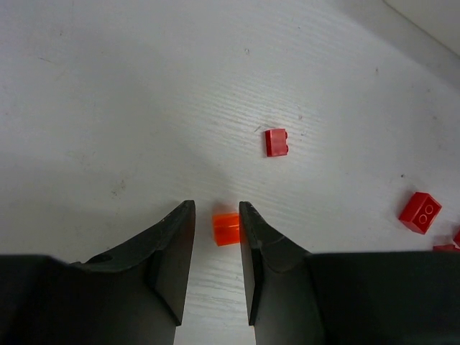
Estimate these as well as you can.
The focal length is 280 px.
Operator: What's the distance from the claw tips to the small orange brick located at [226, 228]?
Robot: From the end effector fingertips to the small orange brick located at [226, 228] it is 0.7 inches.
